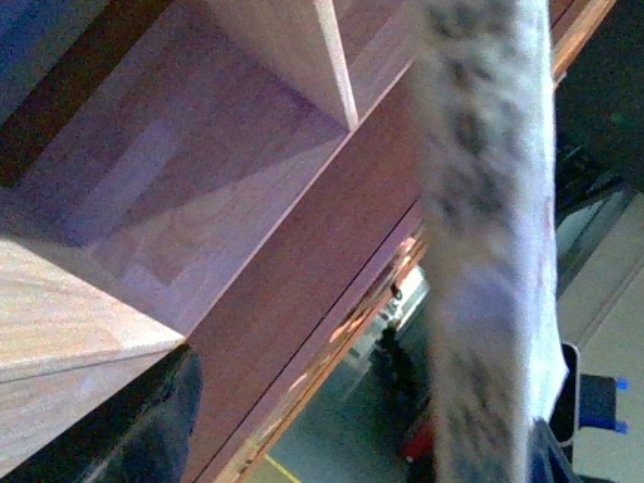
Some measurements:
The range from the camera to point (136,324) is 66.5 cm.
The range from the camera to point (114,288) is 72.0 cm.
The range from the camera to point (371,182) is 75.9 cm.
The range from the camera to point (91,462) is 7.4 cm.
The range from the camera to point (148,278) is 73.2 cm.
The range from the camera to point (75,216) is 76.7 cm.
